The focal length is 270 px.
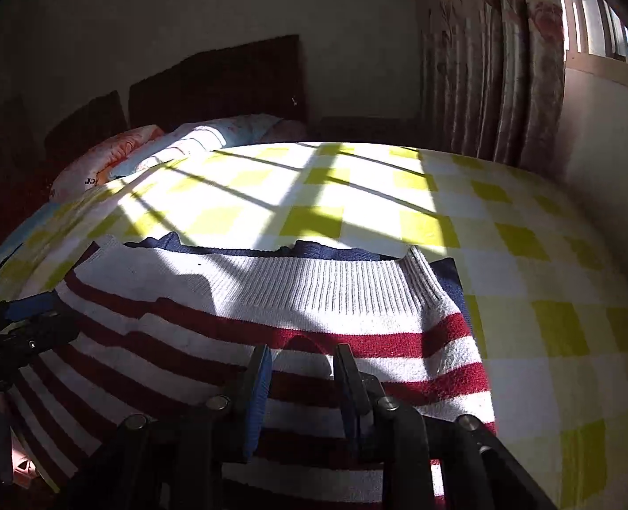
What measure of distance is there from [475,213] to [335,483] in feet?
0.948

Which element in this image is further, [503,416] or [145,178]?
[145,178]

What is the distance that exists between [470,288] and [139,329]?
0.786 ft

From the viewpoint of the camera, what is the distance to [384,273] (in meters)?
0.187

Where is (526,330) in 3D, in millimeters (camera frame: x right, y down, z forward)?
(154, 50, 146)

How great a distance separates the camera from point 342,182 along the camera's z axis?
1.095 ft

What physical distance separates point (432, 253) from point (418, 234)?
0.093ft

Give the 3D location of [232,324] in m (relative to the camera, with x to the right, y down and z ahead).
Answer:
(-0.049, 0.042, 0.156)

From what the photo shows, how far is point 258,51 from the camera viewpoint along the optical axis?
4.425 feet

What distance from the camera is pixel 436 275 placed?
177 millimetres

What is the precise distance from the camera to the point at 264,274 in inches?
7.61

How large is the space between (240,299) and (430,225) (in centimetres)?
19.2

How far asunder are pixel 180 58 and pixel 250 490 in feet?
7.447

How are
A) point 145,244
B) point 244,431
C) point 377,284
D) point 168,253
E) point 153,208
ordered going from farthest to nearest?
1. point 153,208
2. point 145,244
3. point 168,253
4. point 377,284
5. point 244,431

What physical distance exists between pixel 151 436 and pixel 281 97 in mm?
1803

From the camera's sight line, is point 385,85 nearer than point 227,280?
No

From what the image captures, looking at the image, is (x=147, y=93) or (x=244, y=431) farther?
(x=147, y=93)

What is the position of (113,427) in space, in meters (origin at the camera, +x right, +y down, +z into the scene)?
(-0.115, 0.097, 0.100)

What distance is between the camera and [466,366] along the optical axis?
115 mm

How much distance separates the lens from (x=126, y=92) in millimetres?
1616

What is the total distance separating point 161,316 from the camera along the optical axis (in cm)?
15.5

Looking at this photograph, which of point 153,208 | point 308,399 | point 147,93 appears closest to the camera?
point 308,399

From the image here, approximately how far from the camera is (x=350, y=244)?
0.778 feet
